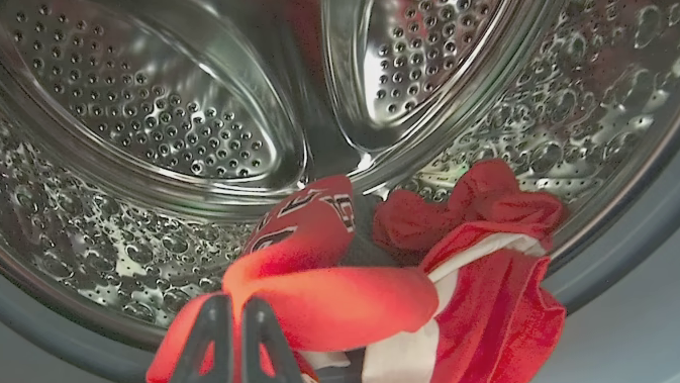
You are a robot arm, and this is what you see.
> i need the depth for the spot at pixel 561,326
22.2cm
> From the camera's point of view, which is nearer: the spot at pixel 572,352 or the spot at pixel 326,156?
The spot at pixel 572,352
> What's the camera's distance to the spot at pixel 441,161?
48.7cm
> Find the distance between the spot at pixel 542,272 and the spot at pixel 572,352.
3.9cm
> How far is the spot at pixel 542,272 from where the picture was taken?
24.1cm
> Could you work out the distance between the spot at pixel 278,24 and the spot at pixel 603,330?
31.7cm
